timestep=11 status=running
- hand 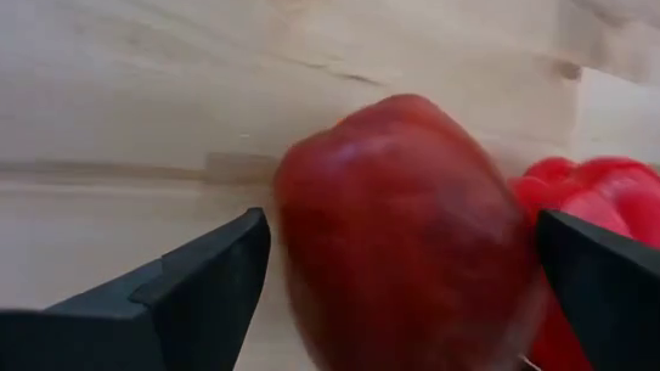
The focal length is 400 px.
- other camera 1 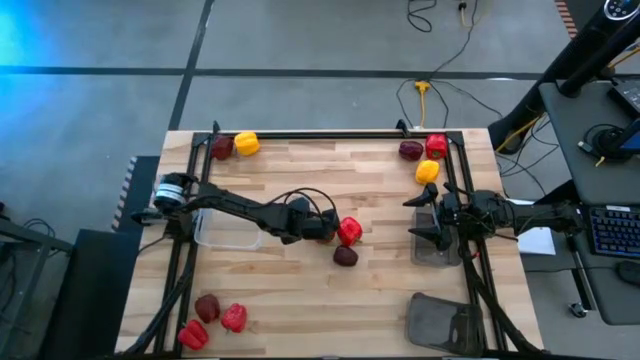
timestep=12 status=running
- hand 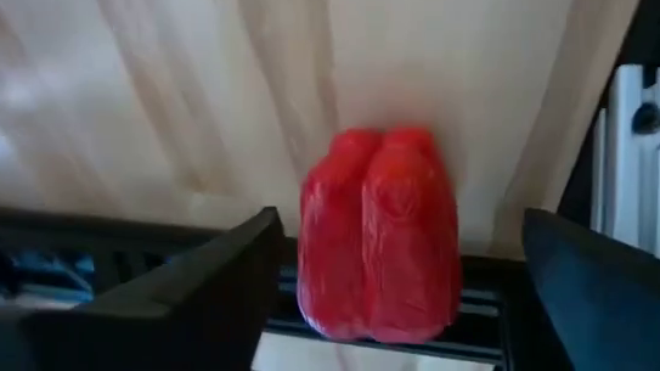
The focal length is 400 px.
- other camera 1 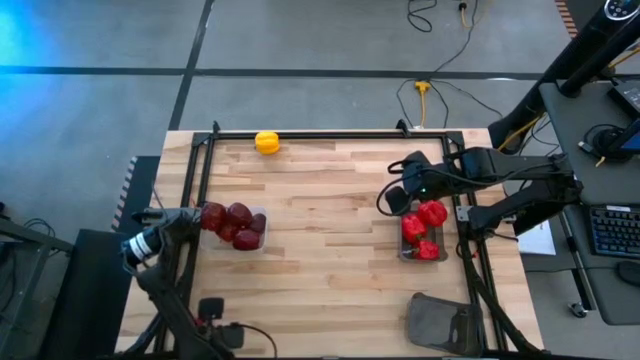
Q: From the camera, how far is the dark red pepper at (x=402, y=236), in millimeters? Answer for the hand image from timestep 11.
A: 86 mm.
